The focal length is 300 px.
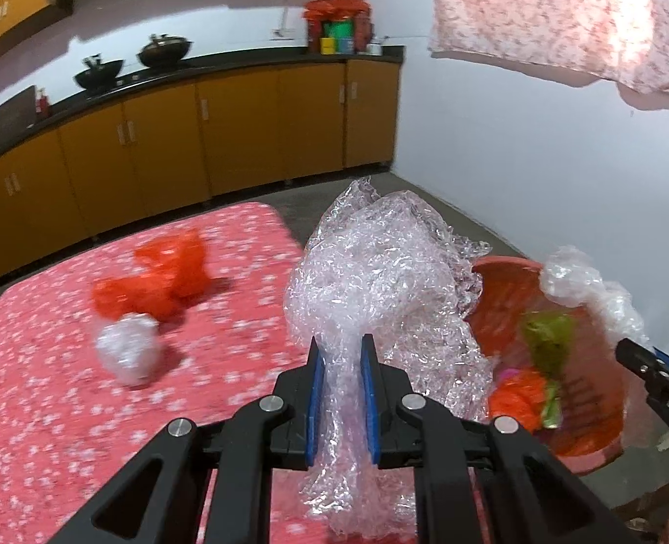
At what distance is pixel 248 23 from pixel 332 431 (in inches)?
85.34

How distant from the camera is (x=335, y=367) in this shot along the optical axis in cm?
10.5

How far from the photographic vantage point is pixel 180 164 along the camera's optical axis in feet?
4.285

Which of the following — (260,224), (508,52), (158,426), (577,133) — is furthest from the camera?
(508,52)

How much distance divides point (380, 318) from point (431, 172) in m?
1.682

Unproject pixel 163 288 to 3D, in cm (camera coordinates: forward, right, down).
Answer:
(24.3, -15.6, 1.5)

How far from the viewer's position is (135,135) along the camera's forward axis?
1103 millimetres

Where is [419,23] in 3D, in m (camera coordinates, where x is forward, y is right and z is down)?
(1.196, 0.459, -1.374)

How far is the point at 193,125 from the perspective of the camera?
1.223 meters

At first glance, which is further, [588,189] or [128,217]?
[128,217]

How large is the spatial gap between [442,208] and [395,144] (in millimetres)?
584

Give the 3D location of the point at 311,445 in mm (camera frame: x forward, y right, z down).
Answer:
(65, -6, 43)

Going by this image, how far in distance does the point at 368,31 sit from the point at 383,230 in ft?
6.763

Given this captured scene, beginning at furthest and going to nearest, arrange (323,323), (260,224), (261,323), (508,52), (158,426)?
(508,52), (260,224), (261,323), (158,426), (323,323)

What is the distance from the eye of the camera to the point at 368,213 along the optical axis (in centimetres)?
15.8

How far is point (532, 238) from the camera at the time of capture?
3.682 feet

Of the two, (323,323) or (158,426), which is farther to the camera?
(158,426)

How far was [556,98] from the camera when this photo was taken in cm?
77.1

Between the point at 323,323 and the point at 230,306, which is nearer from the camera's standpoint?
the point at 323,323

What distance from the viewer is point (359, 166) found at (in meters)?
1.856

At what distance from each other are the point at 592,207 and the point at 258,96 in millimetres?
1562

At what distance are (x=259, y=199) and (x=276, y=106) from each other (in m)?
0.514

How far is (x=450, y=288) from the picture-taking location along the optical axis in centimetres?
13.5
